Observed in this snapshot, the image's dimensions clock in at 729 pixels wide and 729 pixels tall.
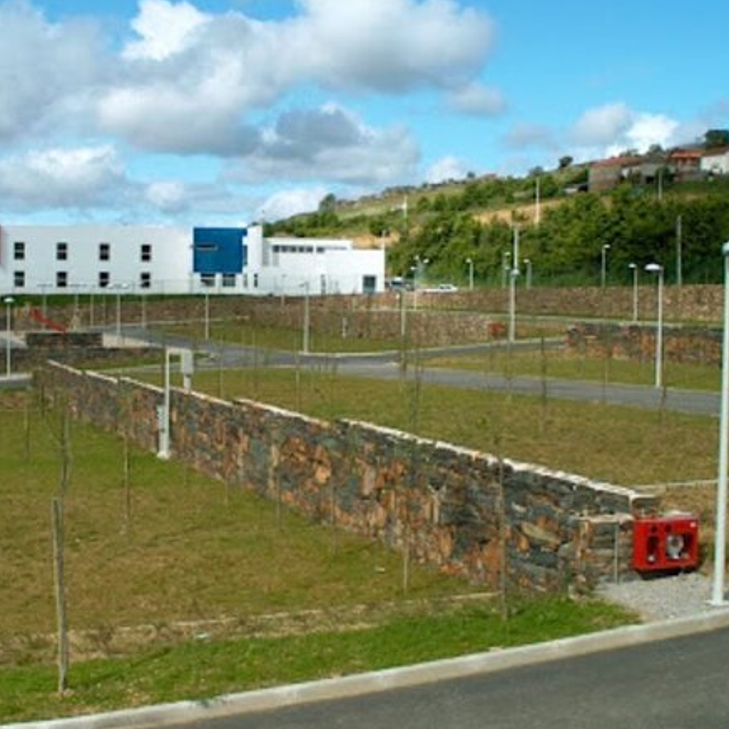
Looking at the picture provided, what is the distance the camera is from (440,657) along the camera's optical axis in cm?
983

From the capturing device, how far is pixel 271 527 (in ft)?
64.1

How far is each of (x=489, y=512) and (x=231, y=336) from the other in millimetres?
60934

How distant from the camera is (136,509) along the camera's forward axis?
2129cm

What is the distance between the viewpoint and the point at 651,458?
20293 millimetres

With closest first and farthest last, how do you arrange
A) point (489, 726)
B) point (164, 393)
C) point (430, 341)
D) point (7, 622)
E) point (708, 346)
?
point (489, 726) < point (7, 622) < point (164, 393) < point (708, 346) < point (430, 341)

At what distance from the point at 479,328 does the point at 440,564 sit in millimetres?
45506

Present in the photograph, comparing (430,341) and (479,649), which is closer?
(479,649)

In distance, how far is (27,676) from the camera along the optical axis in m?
9.97

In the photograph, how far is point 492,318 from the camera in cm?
6125

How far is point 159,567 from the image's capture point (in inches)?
642

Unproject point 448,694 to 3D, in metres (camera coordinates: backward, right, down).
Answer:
(-8.97, 0.60, 2.35)

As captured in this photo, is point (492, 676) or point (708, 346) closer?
point (492, 676)

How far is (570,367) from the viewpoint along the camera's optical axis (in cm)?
4268

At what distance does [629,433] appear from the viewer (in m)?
23.8

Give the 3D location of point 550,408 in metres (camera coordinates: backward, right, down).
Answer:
(-28.66, 4.19, 1.00)

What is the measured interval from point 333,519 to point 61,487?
18.2 ft

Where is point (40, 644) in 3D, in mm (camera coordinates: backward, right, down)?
(-11727, -3042, 2634)

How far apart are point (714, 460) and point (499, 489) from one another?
6.57 meters

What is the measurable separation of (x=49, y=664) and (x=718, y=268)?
62.3 m

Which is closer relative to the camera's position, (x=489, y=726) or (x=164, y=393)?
(x=489, y=726)

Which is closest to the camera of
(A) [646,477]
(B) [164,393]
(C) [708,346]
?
(A) [646,477]

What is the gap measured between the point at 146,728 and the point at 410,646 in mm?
2606
